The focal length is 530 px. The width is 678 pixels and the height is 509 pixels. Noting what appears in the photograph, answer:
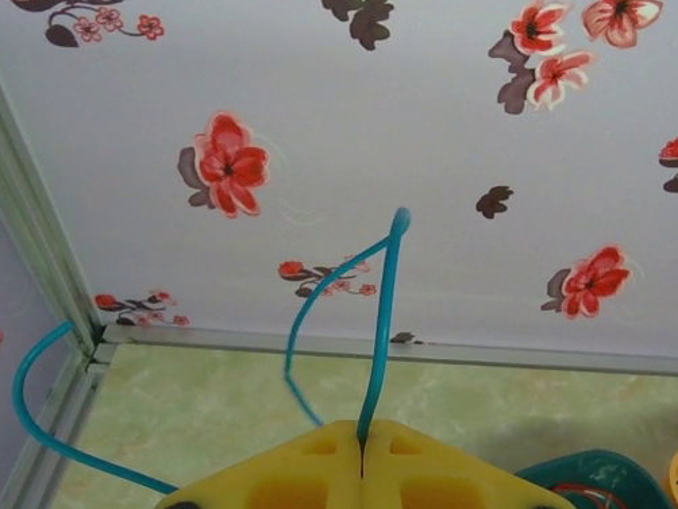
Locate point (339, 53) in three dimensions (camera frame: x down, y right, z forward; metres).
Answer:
(-0.164, 0.001, 0.431)

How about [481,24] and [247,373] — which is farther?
[247,373]

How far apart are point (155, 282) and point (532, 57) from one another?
471 millimetres

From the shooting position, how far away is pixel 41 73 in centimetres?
45.7

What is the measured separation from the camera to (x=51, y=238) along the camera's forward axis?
572mm

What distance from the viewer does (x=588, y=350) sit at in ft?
2.238

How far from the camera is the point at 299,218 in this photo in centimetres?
55.5

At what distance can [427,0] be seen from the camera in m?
0.400

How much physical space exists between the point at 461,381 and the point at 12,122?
539 mm

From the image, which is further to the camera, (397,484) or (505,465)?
(505,465)

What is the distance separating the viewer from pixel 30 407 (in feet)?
1.970

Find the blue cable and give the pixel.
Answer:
(382, 319)

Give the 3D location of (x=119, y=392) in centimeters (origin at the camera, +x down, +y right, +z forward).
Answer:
(15.5, -24.6, 60.4)

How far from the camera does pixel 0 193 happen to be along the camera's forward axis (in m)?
0.505

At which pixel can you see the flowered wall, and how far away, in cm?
(370, 89), 45.2 cm

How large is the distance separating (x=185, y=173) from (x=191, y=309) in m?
0.209

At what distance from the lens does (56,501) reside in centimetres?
51.9

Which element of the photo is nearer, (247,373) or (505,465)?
(505,465)

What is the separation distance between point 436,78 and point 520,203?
6.40 inches
